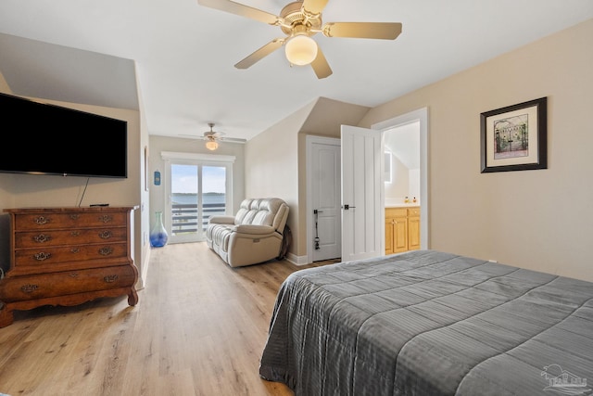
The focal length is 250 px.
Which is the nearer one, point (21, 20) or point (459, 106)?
point (21, 20)

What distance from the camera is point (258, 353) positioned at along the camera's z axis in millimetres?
1726

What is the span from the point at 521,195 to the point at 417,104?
4.89 feet

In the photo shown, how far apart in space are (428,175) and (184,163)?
514cm

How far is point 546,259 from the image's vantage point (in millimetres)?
2068

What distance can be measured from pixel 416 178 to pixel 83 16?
5.36 meters

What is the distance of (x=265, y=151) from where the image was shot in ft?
16.9

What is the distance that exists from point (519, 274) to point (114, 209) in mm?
3147

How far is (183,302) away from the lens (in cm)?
254

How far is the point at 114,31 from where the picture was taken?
1944 millimetres

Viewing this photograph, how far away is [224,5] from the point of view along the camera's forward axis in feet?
4.46

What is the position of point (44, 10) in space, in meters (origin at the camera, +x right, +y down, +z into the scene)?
(-1.74, -1.29, 1.72)

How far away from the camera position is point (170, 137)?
568 cm

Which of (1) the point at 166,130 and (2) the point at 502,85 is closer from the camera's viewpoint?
(2) the point at 502,85

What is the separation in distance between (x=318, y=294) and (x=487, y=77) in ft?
8.79

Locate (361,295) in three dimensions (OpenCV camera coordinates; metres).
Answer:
(0.29, 0.43, 1.09)

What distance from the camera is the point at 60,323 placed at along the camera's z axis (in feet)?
6.95

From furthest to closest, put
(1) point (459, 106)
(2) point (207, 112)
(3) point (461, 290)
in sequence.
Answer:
(2) point (207, 112) → (1) point (459, 106) → (3) point (461, 290)

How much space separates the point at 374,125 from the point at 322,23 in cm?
203

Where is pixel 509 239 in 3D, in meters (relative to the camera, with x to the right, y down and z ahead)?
(1.96, 0.38, 2.29)

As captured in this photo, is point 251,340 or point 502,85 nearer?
point 251,340

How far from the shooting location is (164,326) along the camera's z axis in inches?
81.7

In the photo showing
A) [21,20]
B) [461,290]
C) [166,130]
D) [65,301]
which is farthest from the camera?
[166,130]
